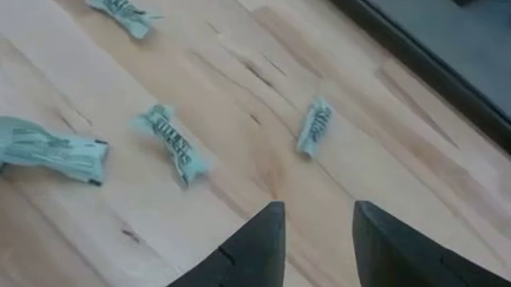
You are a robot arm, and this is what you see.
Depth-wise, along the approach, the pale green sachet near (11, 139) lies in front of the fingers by 8.9 centimeters.
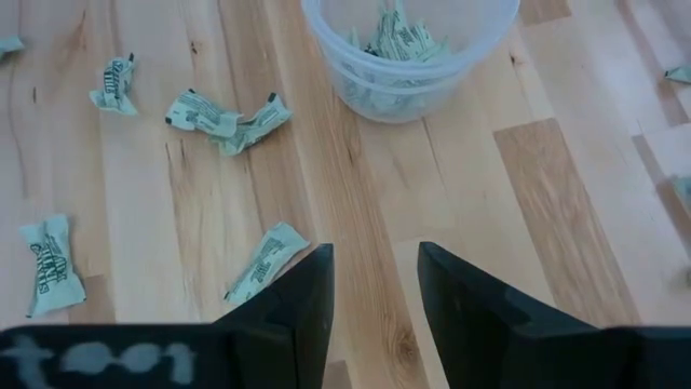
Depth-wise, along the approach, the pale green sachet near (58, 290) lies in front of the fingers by 8.0 centimeters.
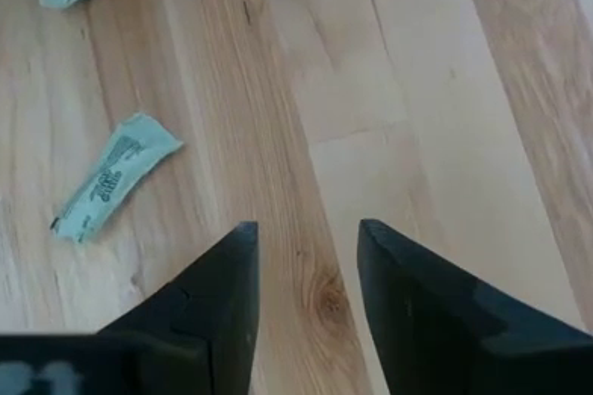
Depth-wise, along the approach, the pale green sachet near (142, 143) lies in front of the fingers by 9.1 centimeters.
